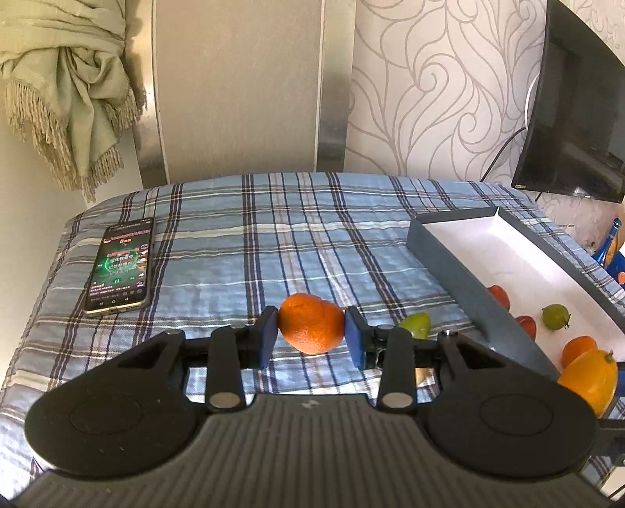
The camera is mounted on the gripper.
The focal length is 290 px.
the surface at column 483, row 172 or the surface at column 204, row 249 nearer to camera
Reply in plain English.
the surface at column 204, row 249
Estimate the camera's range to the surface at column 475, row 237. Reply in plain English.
I'd say 14.1 inches.
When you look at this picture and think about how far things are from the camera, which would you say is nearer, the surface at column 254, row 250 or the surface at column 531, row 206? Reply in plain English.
The surface at column 254, row 250, I think.
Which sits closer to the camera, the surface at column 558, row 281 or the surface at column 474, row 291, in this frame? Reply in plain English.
The surface at column 474, row 291 is in front.
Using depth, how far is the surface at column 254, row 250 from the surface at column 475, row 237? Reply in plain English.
Best guess: 11.4 inches.
